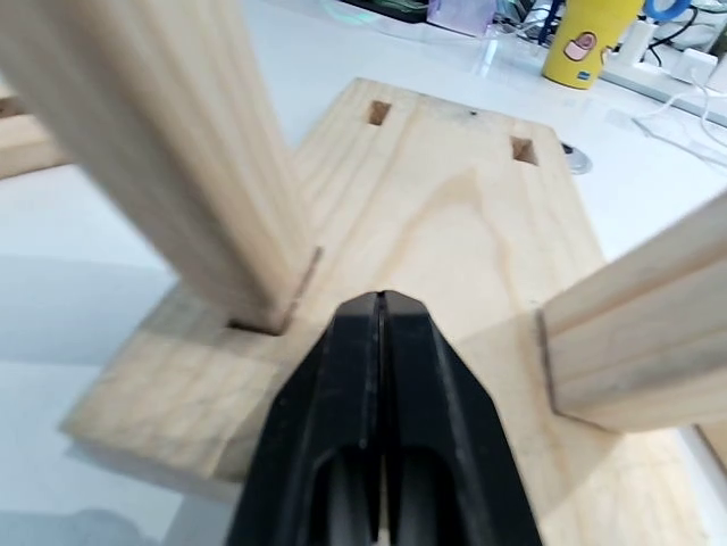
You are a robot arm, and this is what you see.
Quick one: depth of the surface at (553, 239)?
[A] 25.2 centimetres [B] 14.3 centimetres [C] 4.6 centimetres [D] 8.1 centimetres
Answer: [B] 14.3 centimetres
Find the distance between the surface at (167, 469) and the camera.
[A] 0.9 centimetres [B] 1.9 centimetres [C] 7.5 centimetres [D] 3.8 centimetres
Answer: [C] 7.5 centimetres
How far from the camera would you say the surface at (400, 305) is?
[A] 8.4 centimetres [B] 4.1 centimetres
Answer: [A] 8.4 centimetres
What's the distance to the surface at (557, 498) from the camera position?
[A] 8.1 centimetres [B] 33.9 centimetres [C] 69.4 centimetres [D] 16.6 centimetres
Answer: [A] 8.1 centimetres
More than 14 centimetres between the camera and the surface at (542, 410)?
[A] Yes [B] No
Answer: [B] No
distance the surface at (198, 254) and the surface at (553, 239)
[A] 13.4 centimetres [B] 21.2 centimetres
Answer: [A] 13.4 centimetres
